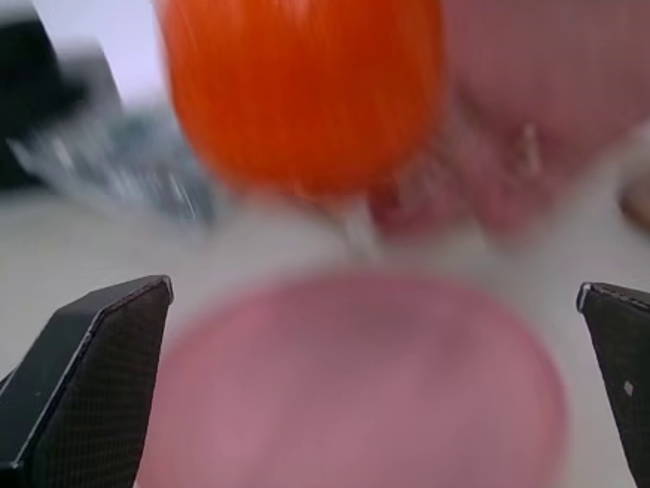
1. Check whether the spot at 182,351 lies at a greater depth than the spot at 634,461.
Yes.
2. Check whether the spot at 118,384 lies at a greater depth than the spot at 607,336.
No.
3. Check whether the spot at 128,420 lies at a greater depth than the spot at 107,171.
No.
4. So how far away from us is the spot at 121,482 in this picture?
7.5 cm.
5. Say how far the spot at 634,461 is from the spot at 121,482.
7.3 cm.
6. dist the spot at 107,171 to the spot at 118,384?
42.3 cm.
